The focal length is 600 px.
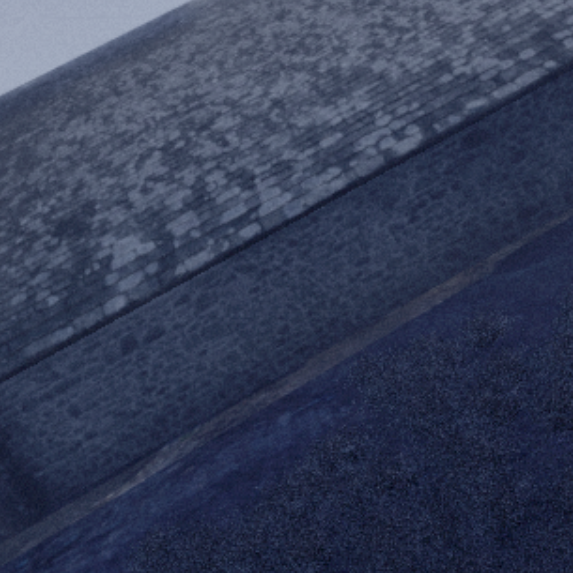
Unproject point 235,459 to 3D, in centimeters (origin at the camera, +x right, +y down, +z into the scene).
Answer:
(-84, 283, 1056)

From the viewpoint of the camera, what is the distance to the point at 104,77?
16270 mm

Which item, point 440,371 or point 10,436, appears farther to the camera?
point 10,436

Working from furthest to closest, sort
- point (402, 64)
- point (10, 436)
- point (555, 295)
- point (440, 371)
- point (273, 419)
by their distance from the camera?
point (402, 64) → point (10, 436) → point (273, 419) → point (555, 295) → point (440, 371)

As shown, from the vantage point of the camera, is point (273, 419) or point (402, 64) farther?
point (402, 64)

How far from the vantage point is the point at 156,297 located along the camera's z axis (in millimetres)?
12337

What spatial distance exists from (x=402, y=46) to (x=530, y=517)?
11.2 metres

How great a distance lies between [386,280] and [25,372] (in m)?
7.52

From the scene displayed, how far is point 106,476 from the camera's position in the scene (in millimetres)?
12846

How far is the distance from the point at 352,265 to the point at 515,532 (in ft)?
24.6

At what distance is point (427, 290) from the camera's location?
42.6 feet

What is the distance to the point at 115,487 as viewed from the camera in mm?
12089

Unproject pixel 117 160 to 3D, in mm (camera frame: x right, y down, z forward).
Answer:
(-4072, -3094, 14309)

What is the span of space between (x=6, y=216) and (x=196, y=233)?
16.8 ft

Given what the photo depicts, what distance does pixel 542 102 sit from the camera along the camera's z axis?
1247 cm

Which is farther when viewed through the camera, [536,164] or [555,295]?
[536,164]

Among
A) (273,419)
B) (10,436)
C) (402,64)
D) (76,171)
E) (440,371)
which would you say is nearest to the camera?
(440,371)

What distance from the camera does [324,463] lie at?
8.22 m

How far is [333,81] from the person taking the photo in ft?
45.2

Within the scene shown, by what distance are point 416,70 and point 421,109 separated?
4.24ft

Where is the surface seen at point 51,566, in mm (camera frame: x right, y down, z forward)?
(-3823, 4481, 10531)

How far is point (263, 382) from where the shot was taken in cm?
1292

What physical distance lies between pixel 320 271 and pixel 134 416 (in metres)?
4.80
